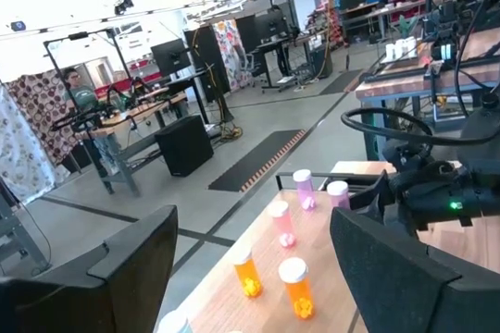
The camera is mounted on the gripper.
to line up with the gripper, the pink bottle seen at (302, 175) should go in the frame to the left.
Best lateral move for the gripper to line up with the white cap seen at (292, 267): right.
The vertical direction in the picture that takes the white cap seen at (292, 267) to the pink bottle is up.
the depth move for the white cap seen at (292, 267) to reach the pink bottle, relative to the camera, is farther
